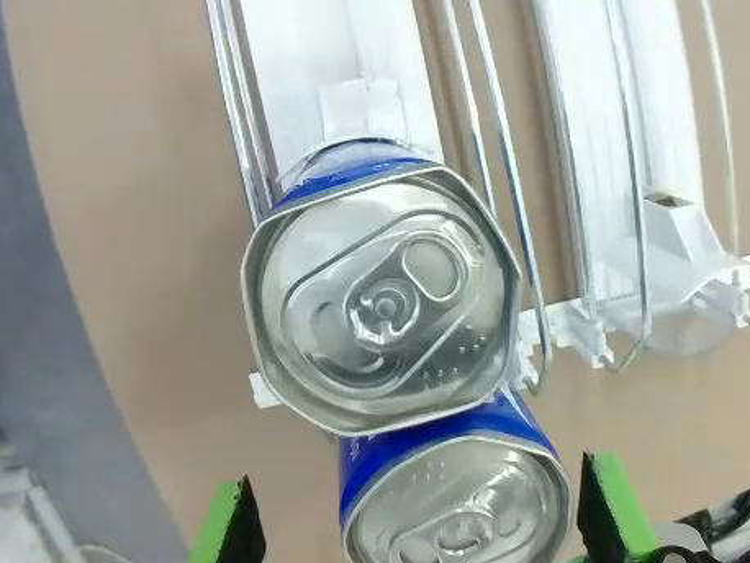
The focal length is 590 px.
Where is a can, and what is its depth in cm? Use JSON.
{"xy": [456, 501], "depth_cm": 12.1}
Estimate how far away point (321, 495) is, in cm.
28.4
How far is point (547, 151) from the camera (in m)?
0.237
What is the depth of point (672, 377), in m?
0.284
